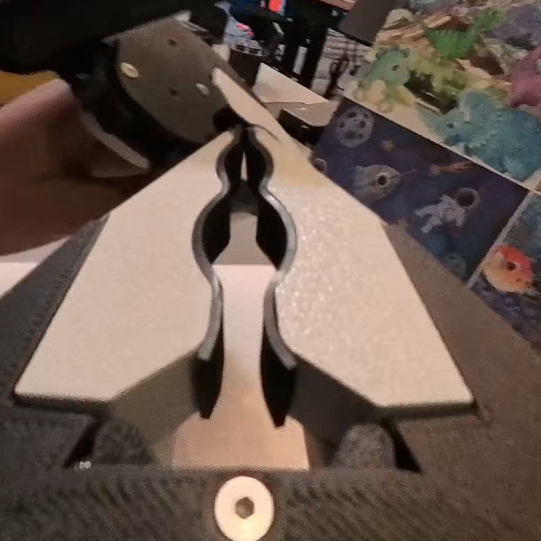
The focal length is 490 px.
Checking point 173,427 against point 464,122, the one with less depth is point 173,427.
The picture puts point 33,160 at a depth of 0.18 metres.
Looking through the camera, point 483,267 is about 0.32 metres away.
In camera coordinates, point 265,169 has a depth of 0.11 metres.
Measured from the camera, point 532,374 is 0.07 metres away.
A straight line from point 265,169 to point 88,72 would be 0.08 metres long.
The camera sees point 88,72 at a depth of 0.15 metres.
